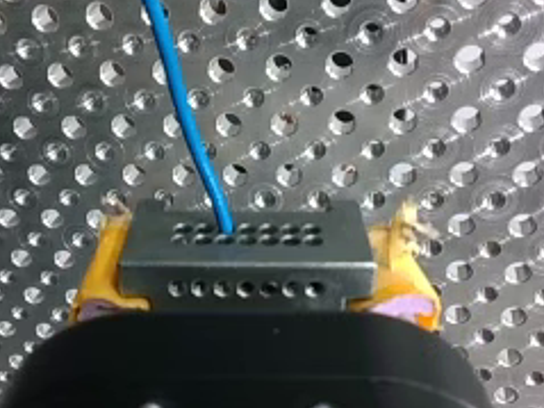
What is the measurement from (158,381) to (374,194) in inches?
7.07

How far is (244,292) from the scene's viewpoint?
0.12 m

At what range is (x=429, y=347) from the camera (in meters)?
0.08

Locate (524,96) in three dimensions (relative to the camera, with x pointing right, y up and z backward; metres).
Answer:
(0.079, 0.034, -0.219)

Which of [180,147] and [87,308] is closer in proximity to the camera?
[87,308]

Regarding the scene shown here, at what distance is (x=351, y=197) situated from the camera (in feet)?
0.81

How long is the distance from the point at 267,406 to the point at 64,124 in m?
0.20

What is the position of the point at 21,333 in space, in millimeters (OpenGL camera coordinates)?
(-117, -61, -316)

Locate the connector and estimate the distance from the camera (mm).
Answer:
(242,256), 117 mm

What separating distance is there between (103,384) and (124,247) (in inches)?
1.82

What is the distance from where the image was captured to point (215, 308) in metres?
0.12

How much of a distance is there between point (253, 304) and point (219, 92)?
0.13m

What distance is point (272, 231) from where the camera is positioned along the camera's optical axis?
4.95 inches

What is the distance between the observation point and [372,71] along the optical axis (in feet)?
0.73

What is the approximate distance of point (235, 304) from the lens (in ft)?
0.39

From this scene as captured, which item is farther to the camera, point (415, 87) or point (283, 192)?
point (283, 192)

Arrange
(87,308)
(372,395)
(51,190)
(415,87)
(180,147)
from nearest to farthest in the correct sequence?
(372,395), (87,308), (415,87), (180,147), (51,190)

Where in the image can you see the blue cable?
(178, 92)

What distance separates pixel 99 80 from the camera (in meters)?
0.24
